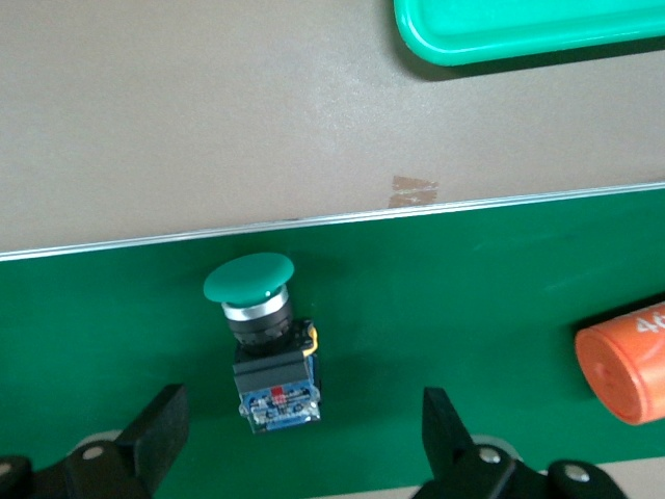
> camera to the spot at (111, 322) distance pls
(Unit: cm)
19.5 centimeters from the camera.
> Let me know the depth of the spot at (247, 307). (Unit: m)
The camera is 0.164 meters from the spot at (247, 307).
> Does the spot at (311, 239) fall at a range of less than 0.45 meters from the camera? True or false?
True.
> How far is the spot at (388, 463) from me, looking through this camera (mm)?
215 millimeters.
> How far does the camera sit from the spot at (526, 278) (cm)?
Close to 19.9 centimeters.
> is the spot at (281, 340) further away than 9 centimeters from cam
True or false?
True.
